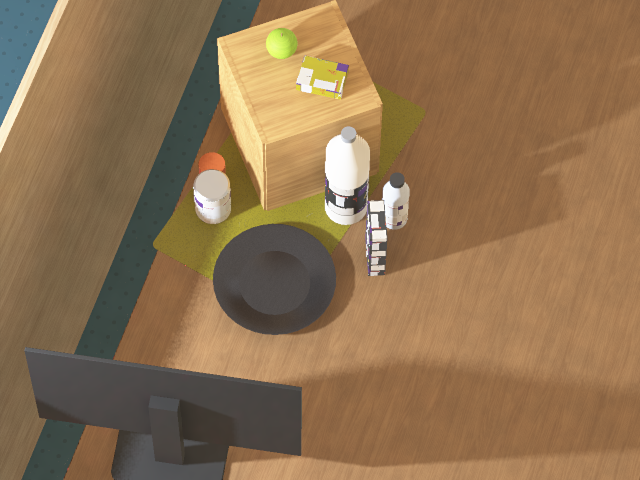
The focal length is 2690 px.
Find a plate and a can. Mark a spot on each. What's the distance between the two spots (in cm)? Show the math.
Plate: pixel (274, 279), depth ≈ 548.6 cm
Can: pixel (212, 196), depth ≈ 545.1 cm
Difference in the image plane ≈ 21.0 cm
Depth difference = 548.6 − 545.1 = 3.5 cm
Distance = √(difference in the image plane² + depth difference²) = √(21.0² + 3.5²) = 21.3 cm
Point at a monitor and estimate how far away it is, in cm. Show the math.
Position in the image: (166, 413)
Edge pixels: (37, 408), (301, 446)
Size in pixels = √((301 − 37)² + (446 − 408)²) = 267 px
True size ≈ 51.6 cm
Distance from the camera = focal length × true size / size in pixels = 2690 × 51.6 / 267 = 519.9 cm
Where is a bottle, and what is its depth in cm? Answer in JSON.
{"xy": [396, 201], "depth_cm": 543.6}
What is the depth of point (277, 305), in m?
5.460
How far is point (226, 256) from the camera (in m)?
5.494
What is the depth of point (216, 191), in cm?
545.6
